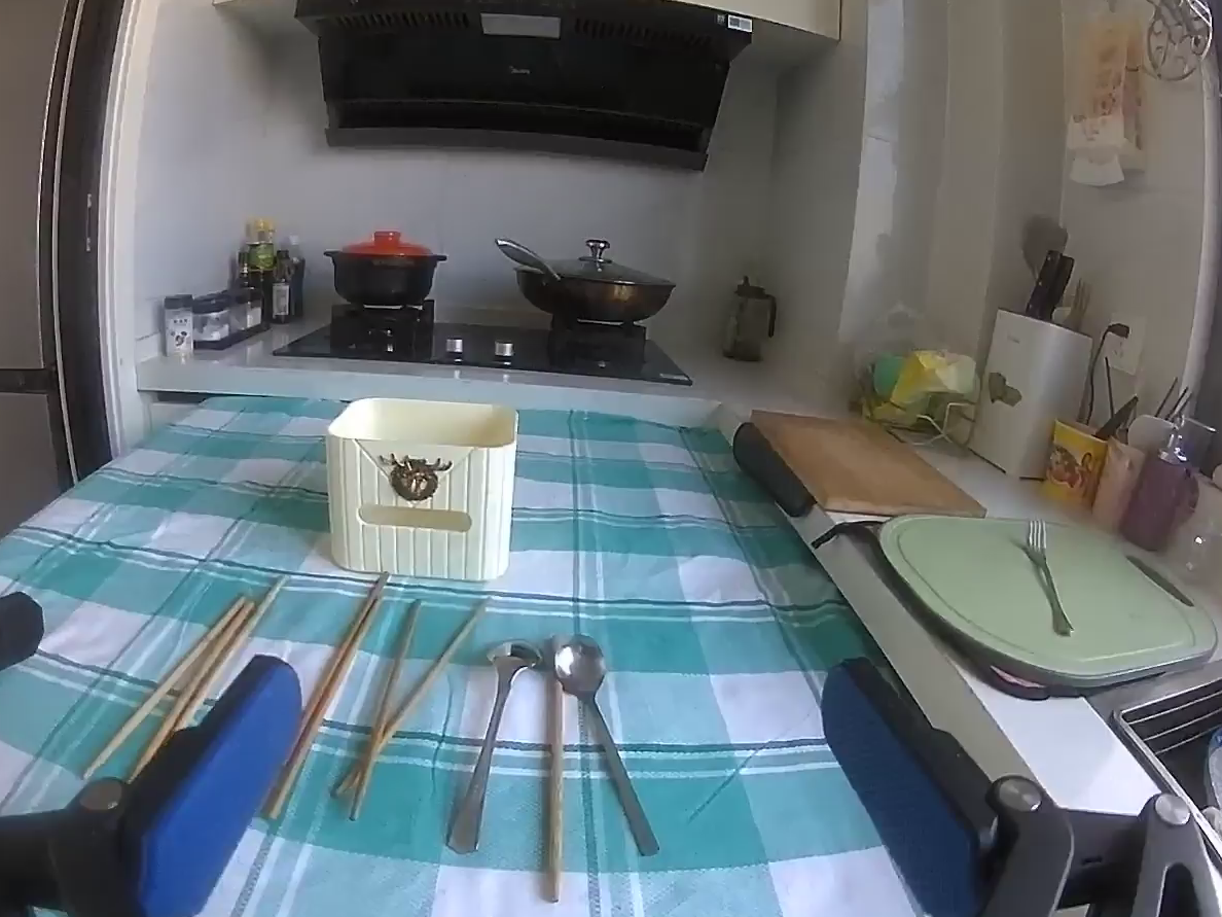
### Which would take more copies to span the length of a table: the cream utensil holder at [423, 477] or the black range hood?
the cream utensil holder

### To describe the cream utensil holder at [423, 477] compared to the black range hood in real life, which word is inaccurate, smaller or bigger?
bigger

